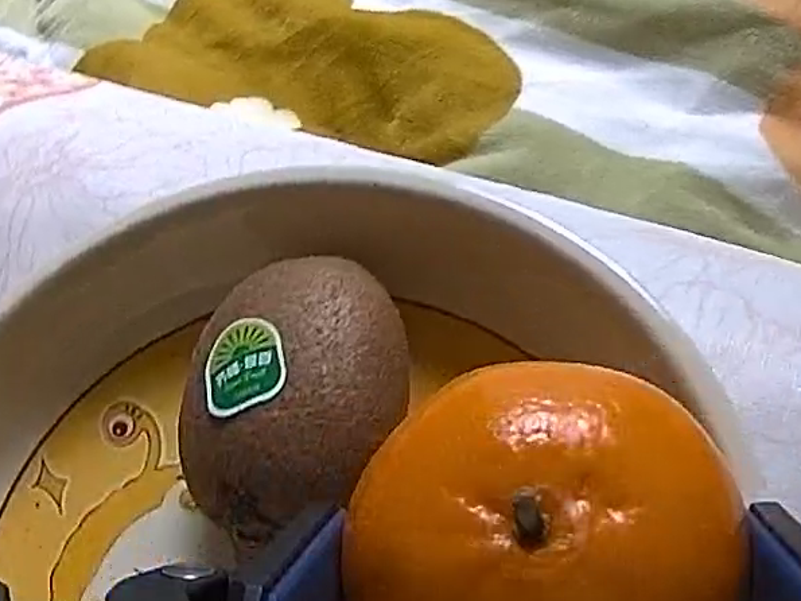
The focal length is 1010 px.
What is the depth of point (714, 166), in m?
0.469
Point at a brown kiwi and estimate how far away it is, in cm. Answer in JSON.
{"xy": [307, 383], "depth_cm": 18.8}
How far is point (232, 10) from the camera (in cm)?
58.9
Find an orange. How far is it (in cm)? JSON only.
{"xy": [547, 535], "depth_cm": 11.8}
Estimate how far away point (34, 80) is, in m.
0.352
